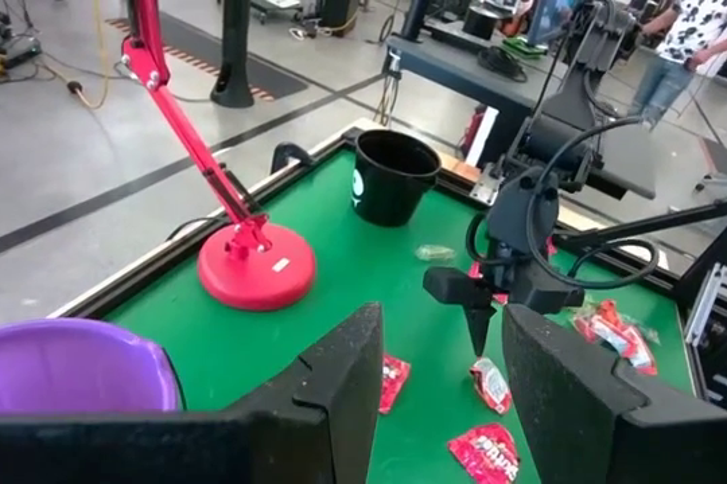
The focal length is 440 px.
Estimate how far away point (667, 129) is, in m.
4.968
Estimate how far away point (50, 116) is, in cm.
211.5
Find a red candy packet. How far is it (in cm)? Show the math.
Pixel: (396, 369)
Edge pixels: (392, 405), (397, 359)
Size in pixels = sqrt((397 - 392)^2 + (405 - 359)^2) = 46 px
Physical size ≈ 5.6 cm
Depth = focal length * physical size / size in pixels = 440 * 5.6 / 46 = 53.6 cm
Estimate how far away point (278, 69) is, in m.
3.311
